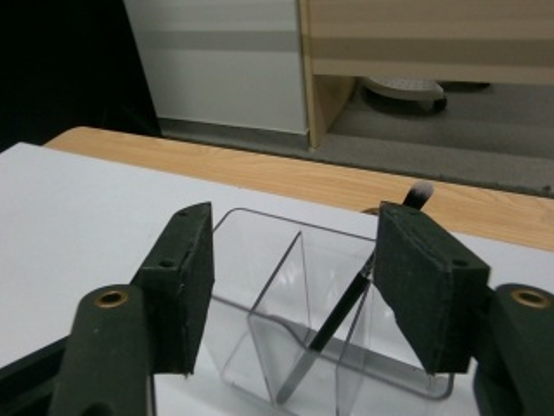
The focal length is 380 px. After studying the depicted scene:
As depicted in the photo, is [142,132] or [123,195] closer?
[123,195]

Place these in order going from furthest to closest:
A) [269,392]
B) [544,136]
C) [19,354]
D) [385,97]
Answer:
[385,97]
[544,136]
[19,354]
[269,392]

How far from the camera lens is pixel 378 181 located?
0.422 meters

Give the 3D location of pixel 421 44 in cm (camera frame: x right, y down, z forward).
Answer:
(46.8, -53.2, 123.4)

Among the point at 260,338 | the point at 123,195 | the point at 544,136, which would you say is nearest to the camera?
the point at 260,338

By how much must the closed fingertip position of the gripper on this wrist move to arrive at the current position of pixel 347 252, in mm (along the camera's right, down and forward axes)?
(33, 17, 88)

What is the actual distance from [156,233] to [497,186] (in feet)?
4.326

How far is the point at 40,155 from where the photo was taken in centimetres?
52.6

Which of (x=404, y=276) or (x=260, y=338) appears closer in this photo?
(x=404, y=276)

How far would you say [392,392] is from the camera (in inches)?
5.87

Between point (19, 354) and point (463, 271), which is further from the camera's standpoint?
point (19, 354)

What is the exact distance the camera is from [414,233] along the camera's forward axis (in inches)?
3.33

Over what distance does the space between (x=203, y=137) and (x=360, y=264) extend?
65.45 inches

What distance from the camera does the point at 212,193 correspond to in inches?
15.95

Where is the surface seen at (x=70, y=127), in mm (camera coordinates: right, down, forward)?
(-800, -312, 1418)

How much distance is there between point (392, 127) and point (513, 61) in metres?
0.590

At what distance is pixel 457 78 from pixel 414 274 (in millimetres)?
1376

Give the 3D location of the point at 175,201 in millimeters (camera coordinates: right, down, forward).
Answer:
(-109, -7, 402)

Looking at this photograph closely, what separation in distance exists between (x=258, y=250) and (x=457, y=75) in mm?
1275

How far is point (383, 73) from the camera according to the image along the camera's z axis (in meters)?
1.340

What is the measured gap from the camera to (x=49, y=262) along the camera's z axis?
35.0 cm

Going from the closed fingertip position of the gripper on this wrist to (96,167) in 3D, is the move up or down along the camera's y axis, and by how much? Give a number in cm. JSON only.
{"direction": "up", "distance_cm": 5.9}

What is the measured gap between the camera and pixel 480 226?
35.0 cm

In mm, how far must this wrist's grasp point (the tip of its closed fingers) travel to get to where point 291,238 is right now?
99

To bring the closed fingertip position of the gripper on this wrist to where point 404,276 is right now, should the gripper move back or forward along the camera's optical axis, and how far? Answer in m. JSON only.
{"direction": "back", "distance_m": 0.026}

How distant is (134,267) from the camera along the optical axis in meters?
0.332

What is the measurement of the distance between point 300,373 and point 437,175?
137.8 centimetres
